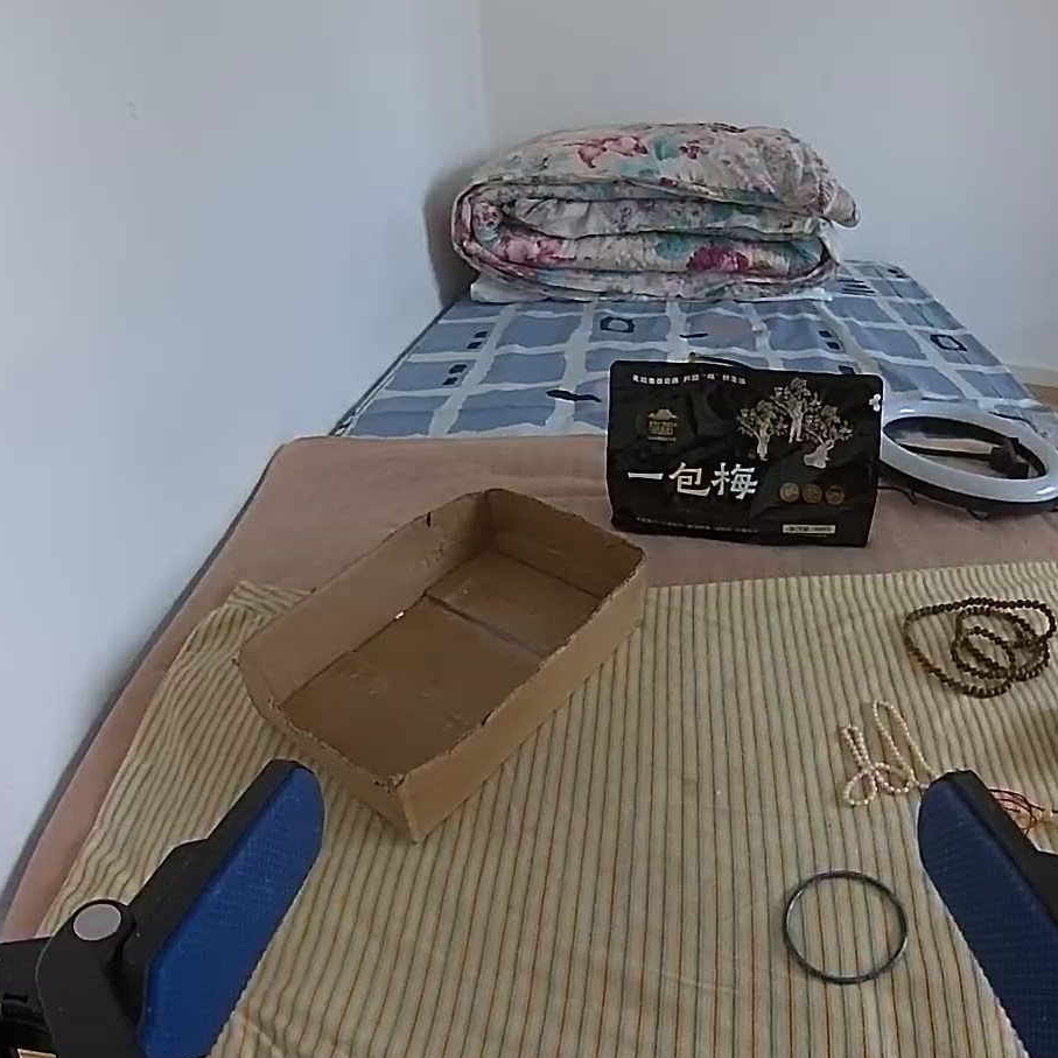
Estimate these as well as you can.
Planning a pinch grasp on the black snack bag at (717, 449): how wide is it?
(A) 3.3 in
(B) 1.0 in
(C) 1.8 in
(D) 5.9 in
(D)
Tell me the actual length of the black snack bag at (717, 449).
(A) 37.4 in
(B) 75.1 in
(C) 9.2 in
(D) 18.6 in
(C)
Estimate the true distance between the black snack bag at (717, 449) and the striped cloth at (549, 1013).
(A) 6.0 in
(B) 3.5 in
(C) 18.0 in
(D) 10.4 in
(C)
